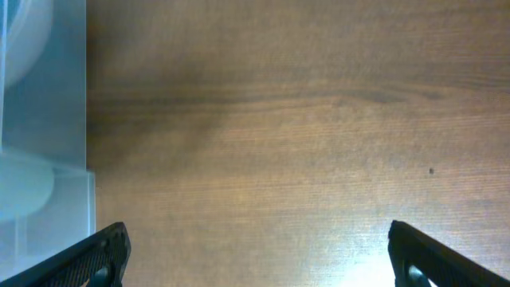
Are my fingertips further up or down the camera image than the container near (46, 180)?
In the camera image, the fingertips appear further down.

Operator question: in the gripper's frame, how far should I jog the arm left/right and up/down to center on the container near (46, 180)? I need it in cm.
You'd move 16 centimetres left and 4 centimetres down.

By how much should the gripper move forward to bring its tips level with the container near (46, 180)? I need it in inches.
Roughly 4 inches.

